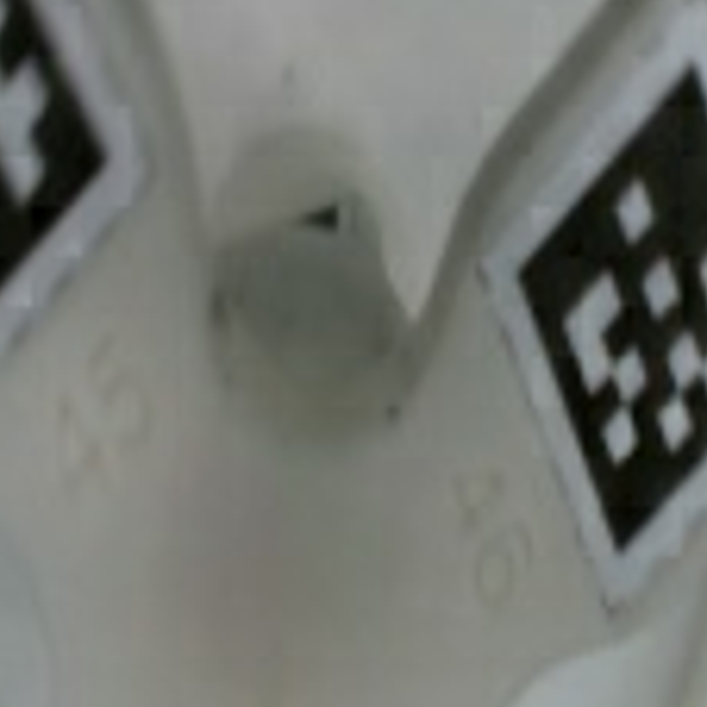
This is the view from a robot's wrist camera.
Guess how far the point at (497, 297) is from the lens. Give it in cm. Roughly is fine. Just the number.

9

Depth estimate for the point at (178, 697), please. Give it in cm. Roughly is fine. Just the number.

10

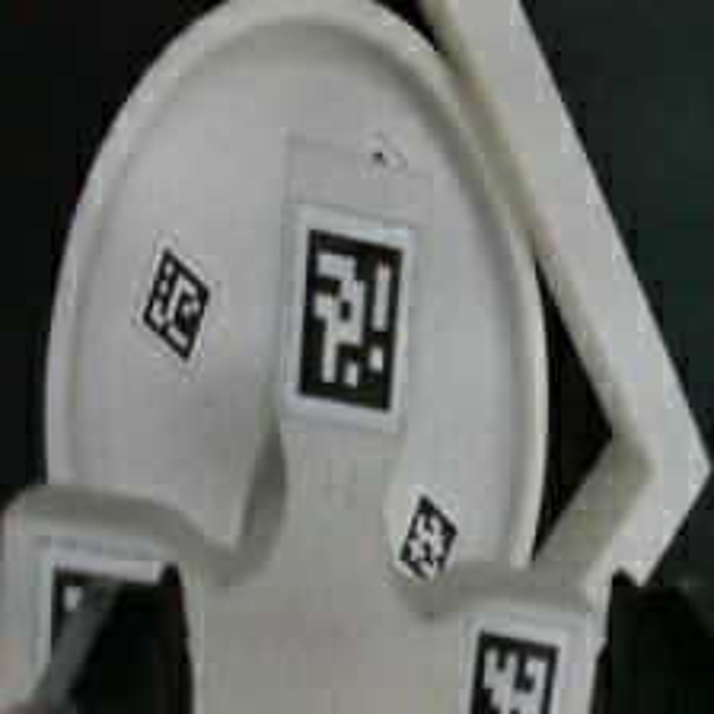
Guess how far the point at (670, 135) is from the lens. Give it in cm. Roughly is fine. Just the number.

23

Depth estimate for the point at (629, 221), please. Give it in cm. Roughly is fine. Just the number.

23

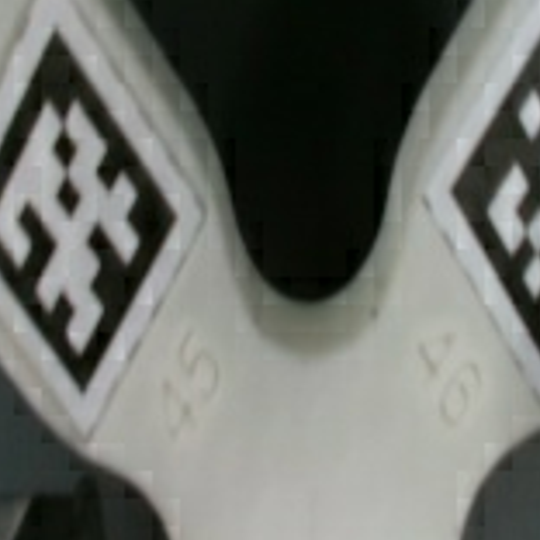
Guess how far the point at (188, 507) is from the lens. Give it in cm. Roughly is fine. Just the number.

8

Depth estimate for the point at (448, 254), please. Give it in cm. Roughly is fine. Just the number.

7

